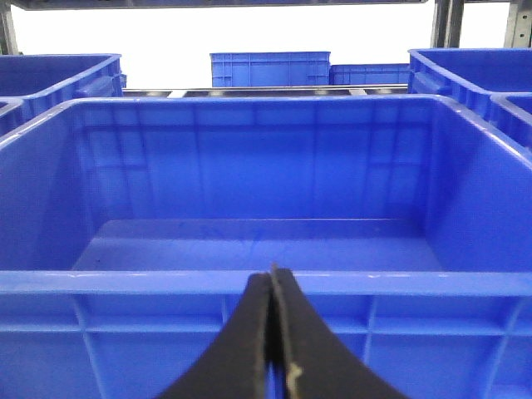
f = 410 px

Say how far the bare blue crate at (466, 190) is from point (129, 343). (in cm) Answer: 32.1 cm
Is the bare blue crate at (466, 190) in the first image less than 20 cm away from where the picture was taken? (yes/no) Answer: no
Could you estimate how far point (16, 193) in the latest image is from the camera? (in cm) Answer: 36.1 cm
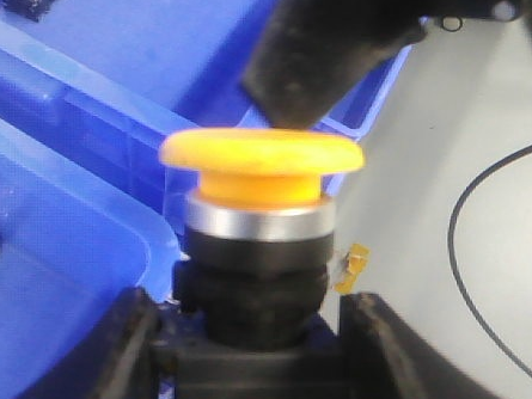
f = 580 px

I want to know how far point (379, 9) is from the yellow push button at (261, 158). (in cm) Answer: 9.8 cm
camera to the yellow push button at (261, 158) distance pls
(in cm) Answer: 9.0 cm
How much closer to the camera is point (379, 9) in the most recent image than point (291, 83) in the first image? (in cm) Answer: 136.1 cm
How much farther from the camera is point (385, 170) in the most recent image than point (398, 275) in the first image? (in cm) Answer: 131.0 cm
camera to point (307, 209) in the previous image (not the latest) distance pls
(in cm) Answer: 52.3 cm
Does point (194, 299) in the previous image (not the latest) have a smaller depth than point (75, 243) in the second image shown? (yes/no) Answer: yes
